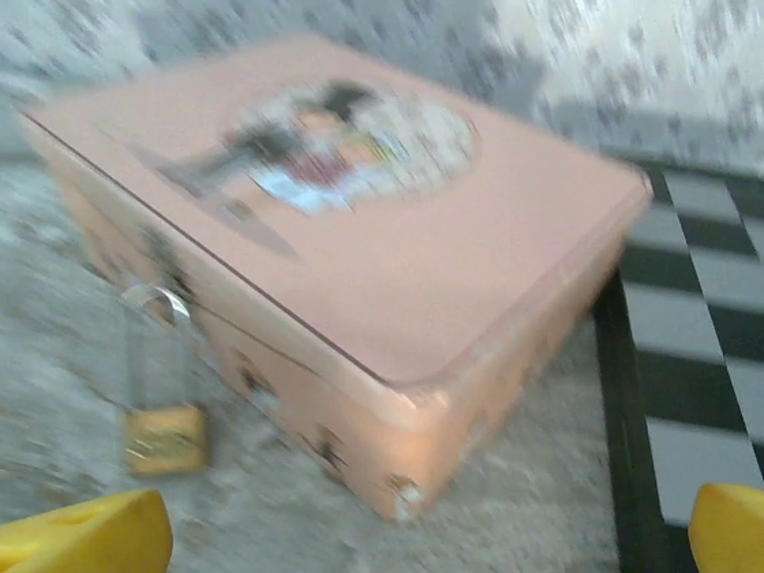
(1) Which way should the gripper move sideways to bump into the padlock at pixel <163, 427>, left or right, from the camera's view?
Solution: Left.
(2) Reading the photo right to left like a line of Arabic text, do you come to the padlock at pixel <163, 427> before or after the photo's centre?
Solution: After.
